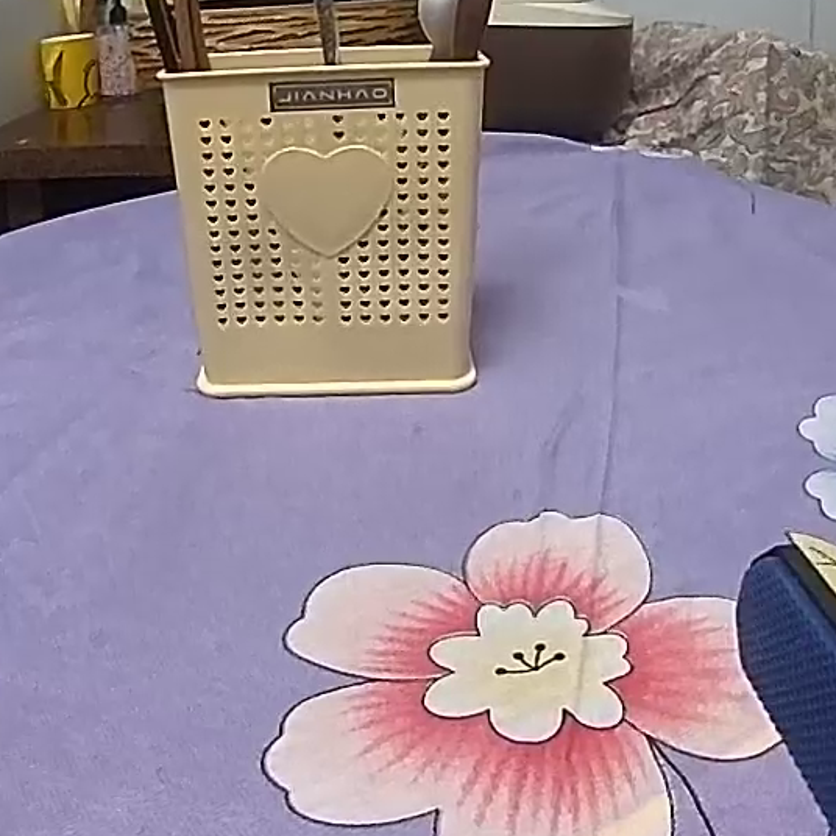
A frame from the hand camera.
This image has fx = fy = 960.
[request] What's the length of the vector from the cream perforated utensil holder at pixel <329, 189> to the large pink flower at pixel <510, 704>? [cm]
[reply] about 23.3 cm
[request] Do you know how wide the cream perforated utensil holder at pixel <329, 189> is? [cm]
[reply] about 13.1 cm
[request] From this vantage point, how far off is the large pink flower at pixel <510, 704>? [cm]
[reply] about 26.0 cm
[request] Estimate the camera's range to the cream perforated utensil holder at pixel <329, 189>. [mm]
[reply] about 416 mm
